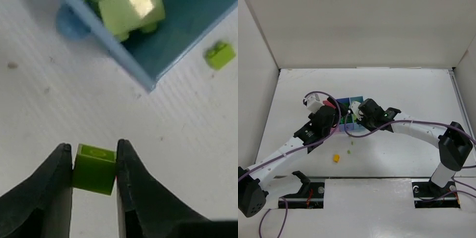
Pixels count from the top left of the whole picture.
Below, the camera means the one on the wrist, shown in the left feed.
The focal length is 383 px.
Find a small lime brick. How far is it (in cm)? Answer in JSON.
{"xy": [92, 169], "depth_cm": 13.8}
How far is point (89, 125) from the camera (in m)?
0.24
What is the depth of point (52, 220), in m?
0.07
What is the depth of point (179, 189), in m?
0.27
